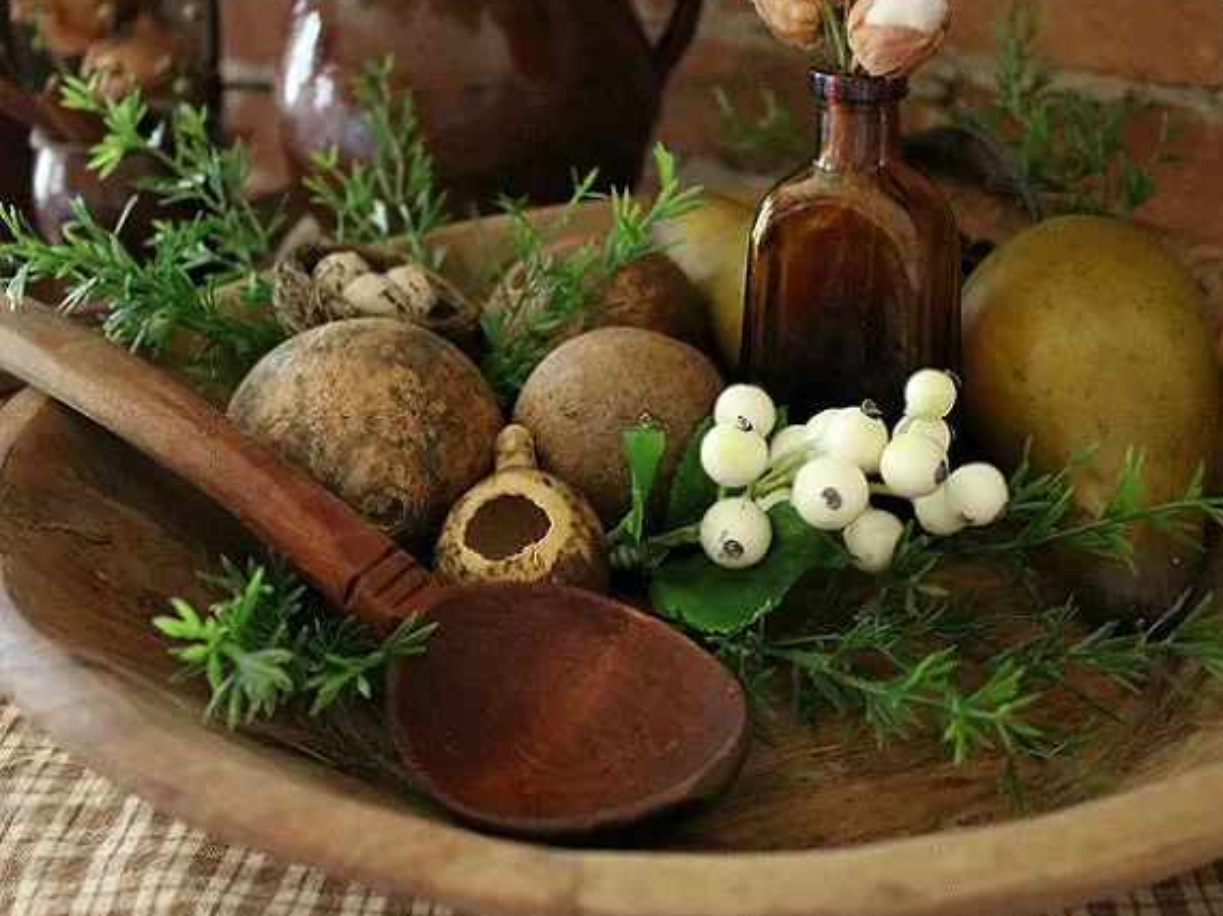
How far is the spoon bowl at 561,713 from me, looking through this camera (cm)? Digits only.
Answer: 66.4
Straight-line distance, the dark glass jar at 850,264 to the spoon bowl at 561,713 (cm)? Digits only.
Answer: 16.7
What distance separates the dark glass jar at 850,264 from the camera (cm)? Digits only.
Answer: 75.9
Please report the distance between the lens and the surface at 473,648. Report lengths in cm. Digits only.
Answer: 67.3
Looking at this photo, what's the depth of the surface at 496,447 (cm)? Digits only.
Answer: 73.2
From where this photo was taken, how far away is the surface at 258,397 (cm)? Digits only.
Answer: 72.3
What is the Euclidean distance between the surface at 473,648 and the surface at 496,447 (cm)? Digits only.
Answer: 7.8
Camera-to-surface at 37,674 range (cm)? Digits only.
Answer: 60.6
